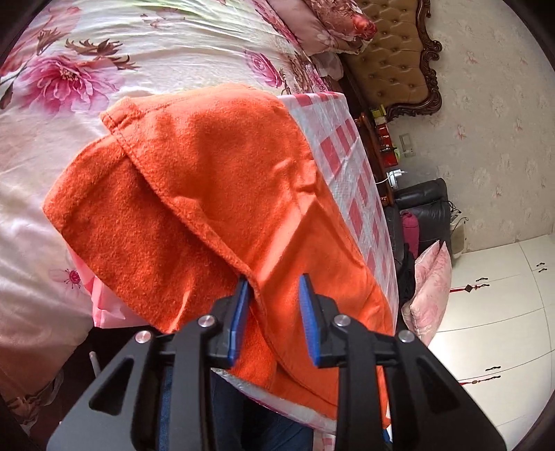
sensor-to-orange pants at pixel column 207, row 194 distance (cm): 12.2
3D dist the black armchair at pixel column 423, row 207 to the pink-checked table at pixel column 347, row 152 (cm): 119.2
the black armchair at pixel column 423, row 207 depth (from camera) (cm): 120.7
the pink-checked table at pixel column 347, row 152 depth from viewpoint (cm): 37.9
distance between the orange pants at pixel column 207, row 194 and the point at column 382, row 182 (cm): 121.0
